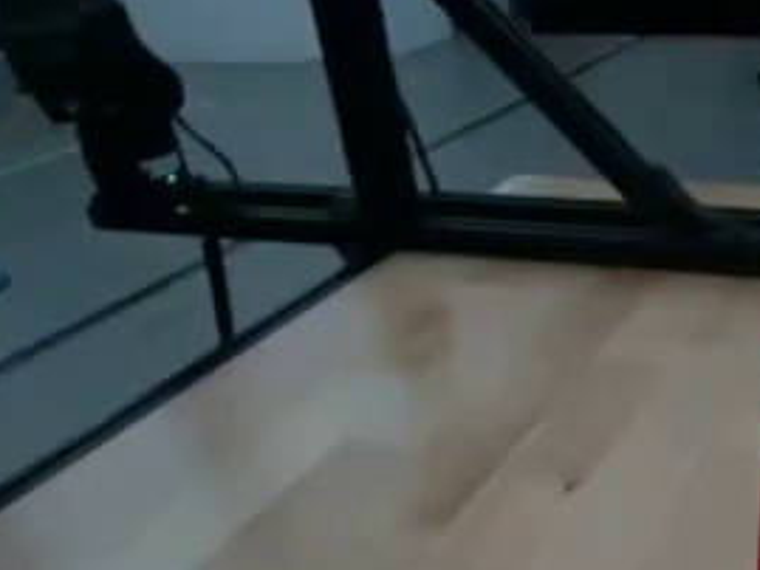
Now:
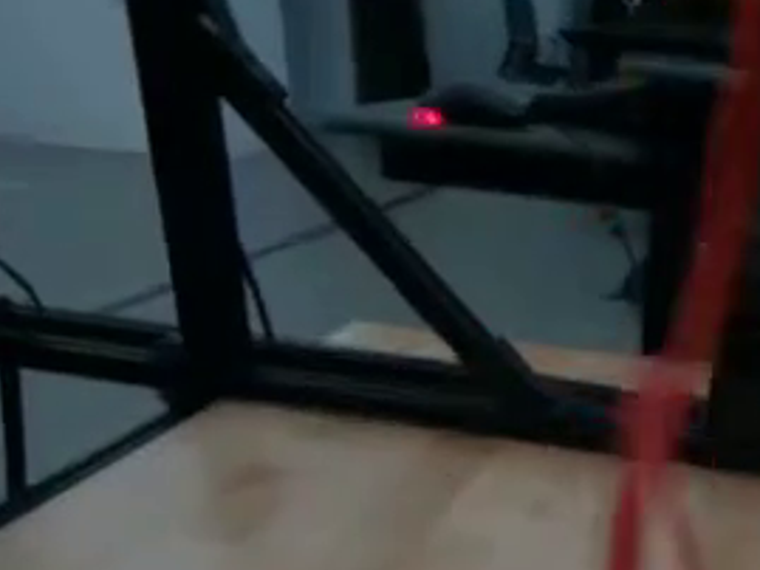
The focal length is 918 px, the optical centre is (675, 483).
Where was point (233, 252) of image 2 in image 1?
[395, 107]
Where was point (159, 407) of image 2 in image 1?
[339, 263]
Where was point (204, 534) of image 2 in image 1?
[387, 368]
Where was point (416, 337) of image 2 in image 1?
[582, 184]
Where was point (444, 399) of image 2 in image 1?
[607, 234]
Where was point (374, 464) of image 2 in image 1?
[539, 300]
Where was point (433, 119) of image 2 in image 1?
out of view
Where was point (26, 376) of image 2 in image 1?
[228, 251]
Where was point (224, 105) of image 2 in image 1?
out of view
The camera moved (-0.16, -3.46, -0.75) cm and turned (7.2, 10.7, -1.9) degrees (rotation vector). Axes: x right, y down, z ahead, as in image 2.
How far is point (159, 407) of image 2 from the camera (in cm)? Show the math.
Same point in image 1: (339, 263)
Lens distortion: small
Without the rotation = (339, 263) rotated by (-7.2, -10.7, 1.9) degrees = (145, 353)
Disparity in y = 353 - 407 = -54 px
Pixels from centre = 353 - 483 = -130 px
Depth = (focal length · move down - pixels from centre · move ahead) / disparity = (918 · (-3.46) - (-130) · (-0.75)) / (-54) = (-3176.28 - 97.5) / (-54) = -3273.78 / (-54) = 60.6 cm
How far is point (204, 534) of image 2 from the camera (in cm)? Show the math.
Same point in image 1: (387, 368)
Lens distortion: small
Without the rotation = (387, 368) rotated by (-7.2, -10.7, 1.9) degrees = (190, 467)
Disparity in y = 467 - 534 = -67 px
Pixels from centre = 467 - 483 = -16 px
Depth = (focal length · move down - pixels from centre · move ahead) / disparity = (918 · (-3.46) - (-16) · (-0.75)) / (-67) = (-3176.28 - 12) / (-67) = -3188.28 / (-67) = 47.6 cm
